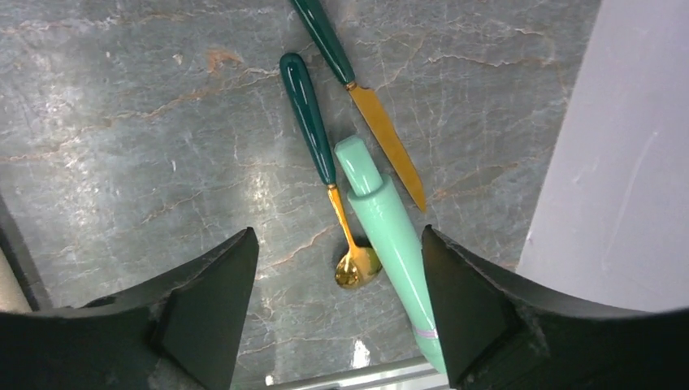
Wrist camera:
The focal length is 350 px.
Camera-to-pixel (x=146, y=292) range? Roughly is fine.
82 millimeters
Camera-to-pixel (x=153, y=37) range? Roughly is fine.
181 millimeters
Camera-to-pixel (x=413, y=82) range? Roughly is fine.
231 millimeters
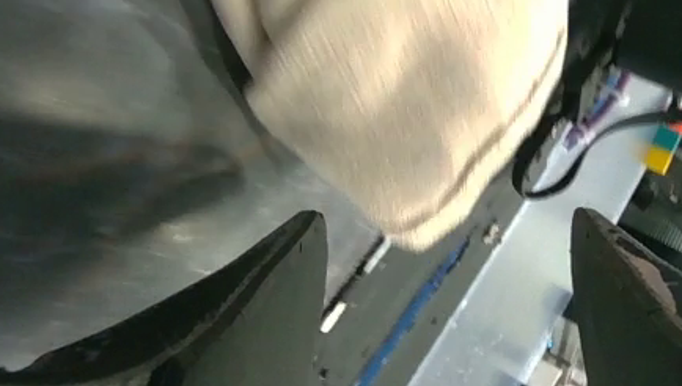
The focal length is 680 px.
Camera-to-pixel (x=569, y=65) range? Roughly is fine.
286 millimeters
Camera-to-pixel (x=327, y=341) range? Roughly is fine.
226 millimeters
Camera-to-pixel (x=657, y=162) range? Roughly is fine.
770 millimeters
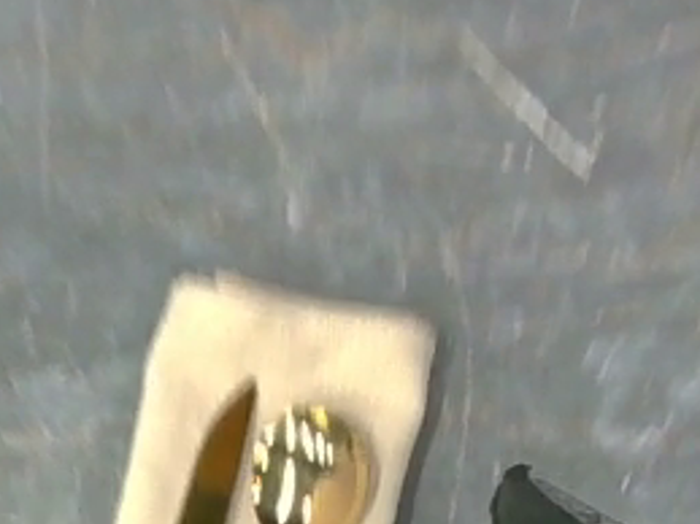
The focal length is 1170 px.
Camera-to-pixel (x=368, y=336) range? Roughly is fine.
378 millimeters
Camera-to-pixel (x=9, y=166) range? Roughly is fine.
438 millimeters
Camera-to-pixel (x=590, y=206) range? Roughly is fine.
416 millimeters
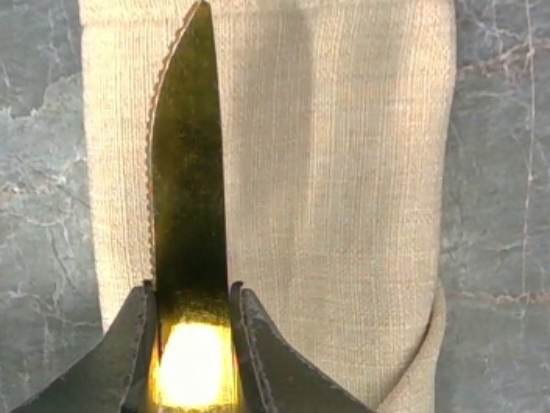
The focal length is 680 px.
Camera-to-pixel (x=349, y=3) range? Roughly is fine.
150 millimeters
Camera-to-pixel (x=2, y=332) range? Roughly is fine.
197 millimeters
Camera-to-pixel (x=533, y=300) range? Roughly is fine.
182 millimeters
